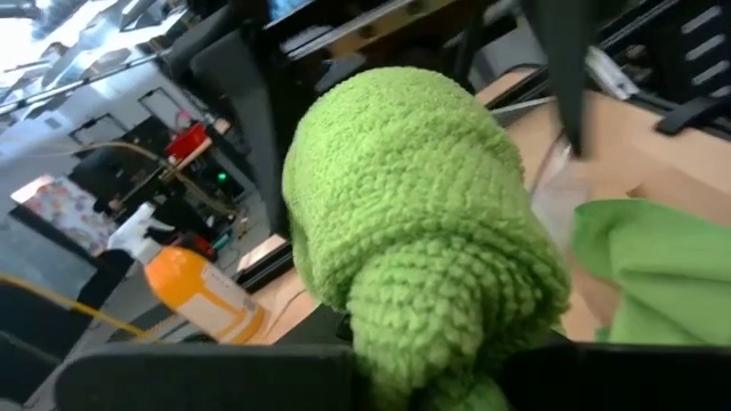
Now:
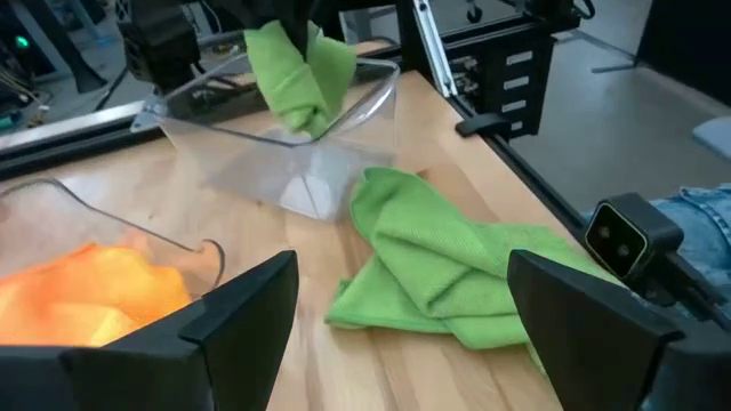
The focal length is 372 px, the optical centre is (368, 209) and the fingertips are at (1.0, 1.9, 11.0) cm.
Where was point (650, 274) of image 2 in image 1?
out of view
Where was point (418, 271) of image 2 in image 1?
[698, 307]
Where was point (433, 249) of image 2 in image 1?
[704, 277]
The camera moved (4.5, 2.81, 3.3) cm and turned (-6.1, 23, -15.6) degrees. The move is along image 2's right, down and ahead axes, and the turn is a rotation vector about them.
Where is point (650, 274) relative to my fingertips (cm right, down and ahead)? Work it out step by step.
In image 1: out of view, so can't triangulate
Depth ≈ 23.8 cm
Right of the camera ≈ 18.4 cm
Down from the camera ≈ 4.2 cm
Offset = (right, down, depth) - fingertips = (18.4, 4.2, 23.8) - (1.0, 1.9, 11.0) = (17.4, 2.3, 12.8) cm
Between the fingers? no
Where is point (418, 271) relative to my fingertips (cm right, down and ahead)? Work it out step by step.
In image 1: (698, 307)
Lens distortion: small
Without the rotation = (698, 307) rotated by (6.1, -23, 15.6) degrees = (467, 299)
Parallax in x = 467 - 418 = 49 px
Pixels from centre = 467 - 368 = 99 px
Depth = (focal length × move right - pixels from centre × move ahead) / parallax = (372 × 4.5 - 99 × 3.3) / 49 = (1674 - 326.7) / 49 = 1347.3 / 49 = 27.5 cm
Right of the camera = (x - centre x) × depth / focal length = (418 - 368) × 27.5 / 372 = 3.7 cm
Down from the camera = (y - centre y) × depth / focal length = (271 - 209) × 27.5 / 372 = 4.6 cm
Offset = (right, down, depth) - fingertips = (3.7, 4.6, 27.5) - (1.0, 1.9, 11.0) = (2.7, 2.7, 16.5) cm
Between the fingers? no
